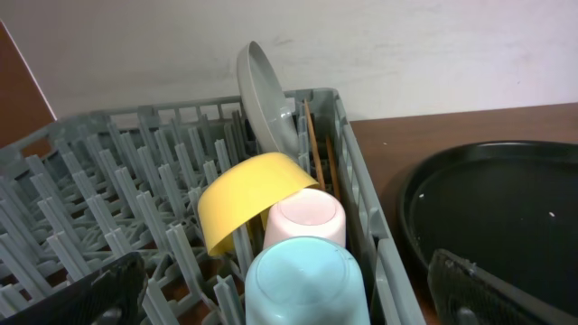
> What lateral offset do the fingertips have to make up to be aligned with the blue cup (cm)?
0.7 cm right.
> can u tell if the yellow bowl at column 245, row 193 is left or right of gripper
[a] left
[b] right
[a] left
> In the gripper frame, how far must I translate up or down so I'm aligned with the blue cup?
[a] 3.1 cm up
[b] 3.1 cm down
[b] 3.1 cm down
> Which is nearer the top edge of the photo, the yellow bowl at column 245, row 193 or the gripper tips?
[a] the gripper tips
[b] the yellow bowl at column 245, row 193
[b] the yellow bowl at column 245, row 193
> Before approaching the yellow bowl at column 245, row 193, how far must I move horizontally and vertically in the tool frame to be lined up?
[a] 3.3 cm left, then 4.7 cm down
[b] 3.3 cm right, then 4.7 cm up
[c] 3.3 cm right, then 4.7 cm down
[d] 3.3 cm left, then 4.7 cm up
[a] 3.3 cm left, then 4.7 cm down
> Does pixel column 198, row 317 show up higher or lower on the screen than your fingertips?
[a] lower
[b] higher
[a] lower
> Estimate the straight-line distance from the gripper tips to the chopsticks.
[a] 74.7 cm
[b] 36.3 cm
[b] 36.3 cm
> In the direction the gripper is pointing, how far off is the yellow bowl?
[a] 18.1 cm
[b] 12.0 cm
[b] 12.0 cm
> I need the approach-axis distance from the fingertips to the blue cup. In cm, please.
2.0 cm.
